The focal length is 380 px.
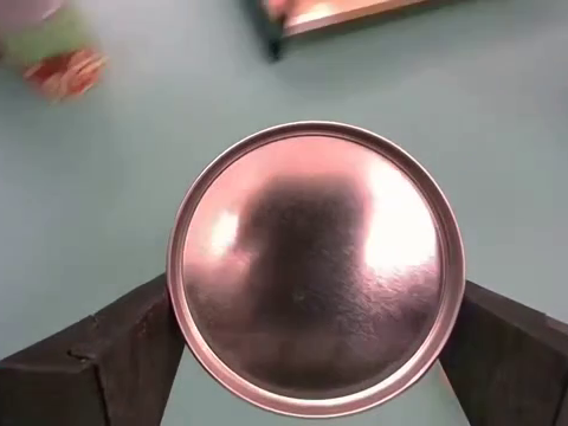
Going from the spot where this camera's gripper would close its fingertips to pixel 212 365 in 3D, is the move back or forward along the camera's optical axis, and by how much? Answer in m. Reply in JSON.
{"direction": "back", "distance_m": 0.026}

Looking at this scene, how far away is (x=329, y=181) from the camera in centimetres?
9.7

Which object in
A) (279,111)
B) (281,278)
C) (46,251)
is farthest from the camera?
(279,111)

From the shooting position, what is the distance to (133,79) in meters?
0.32

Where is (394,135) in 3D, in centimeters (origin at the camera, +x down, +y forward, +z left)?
(-7.2, 35.8, -10.2)

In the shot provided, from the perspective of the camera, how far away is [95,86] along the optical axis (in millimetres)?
305

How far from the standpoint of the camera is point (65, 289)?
0.26 metres

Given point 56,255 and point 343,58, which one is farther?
point 343,58

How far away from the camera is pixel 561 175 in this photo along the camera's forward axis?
38.8cm

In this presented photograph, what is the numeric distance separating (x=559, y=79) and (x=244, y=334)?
482 mm

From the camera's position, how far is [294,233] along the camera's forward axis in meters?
0.10

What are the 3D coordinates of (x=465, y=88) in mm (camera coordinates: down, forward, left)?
(-126, 392, -183)

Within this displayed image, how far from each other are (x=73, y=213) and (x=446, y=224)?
0.27 metres

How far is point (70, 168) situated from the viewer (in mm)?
283

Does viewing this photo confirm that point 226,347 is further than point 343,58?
No

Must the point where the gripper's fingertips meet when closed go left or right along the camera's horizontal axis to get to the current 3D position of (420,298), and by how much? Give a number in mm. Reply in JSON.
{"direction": "right", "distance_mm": 24}

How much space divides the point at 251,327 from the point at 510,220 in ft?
1.15

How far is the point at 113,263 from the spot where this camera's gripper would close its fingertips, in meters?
0.21

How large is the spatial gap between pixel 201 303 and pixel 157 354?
0.01m

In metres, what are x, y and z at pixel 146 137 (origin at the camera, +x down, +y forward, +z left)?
(-0.060, 0.304, 0.111)

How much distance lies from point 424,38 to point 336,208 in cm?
37.3

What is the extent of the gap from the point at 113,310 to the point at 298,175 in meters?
0.05

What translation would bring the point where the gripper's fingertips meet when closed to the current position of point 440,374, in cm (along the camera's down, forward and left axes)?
(10.7, 19.3, -11.7)

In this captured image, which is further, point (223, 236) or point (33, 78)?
point (33, 78)

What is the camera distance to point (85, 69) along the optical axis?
0.30 meters

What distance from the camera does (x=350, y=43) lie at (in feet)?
1.23

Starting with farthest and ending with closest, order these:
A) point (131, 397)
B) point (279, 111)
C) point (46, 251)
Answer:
point (279, 111)
point (46, 251)
point (131, 397)
